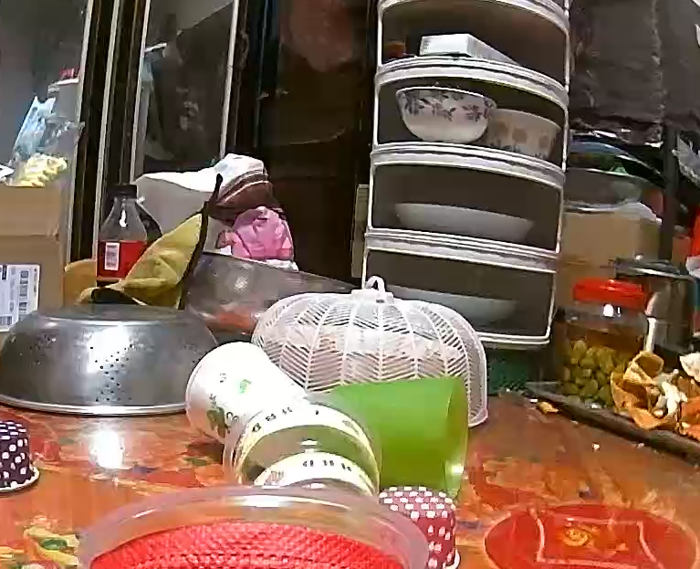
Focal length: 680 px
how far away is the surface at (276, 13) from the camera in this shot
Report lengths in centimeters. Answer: 142 centimeters or so.
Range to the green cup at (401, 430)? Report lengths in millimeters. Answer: The camera is 375 millimeters from the green cup at (401, 430).
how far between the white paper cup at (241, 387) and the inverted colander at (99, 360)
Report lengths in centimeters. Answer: I get 18 centimeters.
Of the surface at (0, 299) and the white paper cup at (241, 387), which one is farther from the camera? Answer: The surface at (0, 299), it's more distant.
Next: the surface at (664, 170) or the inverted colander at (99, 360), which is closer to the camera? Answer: Pretty sure it's the inverted colander at (99, 360).
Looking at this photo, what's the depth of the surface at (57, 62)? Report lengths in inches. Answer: It's roughly 46 inches from the lens.
